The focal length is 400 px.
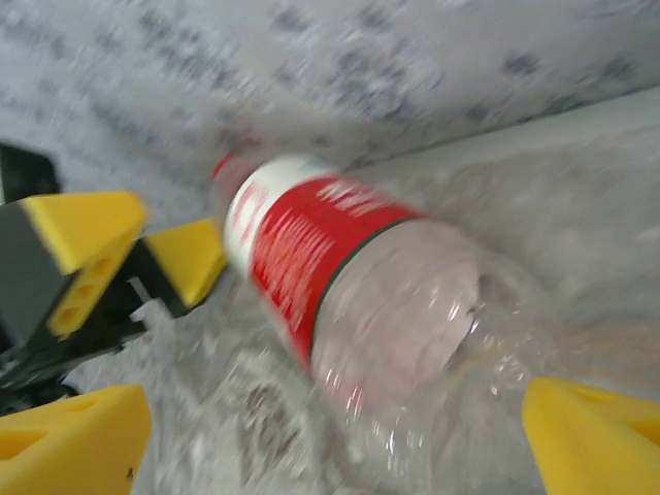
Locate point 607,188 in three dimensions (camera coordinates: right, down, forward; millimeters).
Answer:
(86, -19, 124)

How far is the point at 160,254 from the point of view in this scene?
27.7cm

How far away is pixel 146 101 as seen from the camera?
234 mm

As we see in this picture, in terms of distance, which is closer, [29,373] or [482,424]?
[482,424]

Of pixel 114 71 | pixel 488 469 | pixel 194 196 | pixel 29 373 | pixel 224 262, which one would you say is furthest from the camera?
pixel 194 196

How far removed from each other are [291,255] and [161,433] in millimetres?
241

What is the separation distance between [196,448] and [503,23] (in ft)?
0.894

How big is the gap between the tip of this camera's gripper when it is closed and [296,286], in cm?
4.1

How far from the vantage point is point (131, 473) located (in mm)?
87

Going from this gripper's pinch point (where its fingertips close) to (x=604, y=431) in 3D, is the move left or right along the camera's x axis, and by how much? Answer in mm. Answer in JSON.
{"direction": "right", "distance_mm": 45}

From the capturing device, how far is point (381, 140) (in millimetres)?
214

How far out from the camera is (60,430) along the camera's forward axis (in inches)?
2.71

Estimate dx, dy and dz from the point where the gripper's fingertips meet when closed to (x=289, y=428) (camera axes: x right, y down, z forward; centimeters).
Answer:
(-2.1, 5.2, 10.1)

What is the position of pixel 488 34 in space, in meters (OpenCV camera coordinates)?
(0.053, -0.072, 0.135)

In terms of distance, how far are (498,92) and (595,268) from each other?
80 millimetres

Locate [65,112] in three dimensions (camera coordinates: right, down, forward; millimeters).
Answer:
(-184, -93, 276)

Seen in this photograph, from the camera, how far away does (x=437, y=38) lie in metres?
0.142

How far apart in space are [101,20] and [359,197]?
0.476 ft

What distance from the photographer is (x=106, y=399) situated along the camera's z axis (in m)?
0.081

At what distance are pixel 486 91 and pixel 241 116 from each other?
5.13 inches

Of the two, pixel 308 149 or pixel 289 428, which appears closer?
pixel 289 428

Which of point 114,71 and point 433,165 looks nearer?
point 433,165

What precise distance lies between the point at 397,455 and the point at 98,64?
234mm

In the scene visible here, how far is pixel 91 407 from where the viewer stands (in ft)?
0.253

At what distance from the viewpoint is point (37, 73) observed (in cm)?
23.3

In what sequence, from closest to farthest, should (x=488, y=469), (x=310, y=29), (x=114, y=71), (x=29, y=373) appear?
(x=488, y=469) → (x=310, y=29) → (x=29, y=373) → (x=114, y=71)

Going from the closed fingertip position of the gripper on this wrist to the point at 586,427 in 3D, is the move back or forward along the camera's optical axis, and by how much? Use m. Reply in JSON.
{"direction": "back", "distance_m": 0.022}
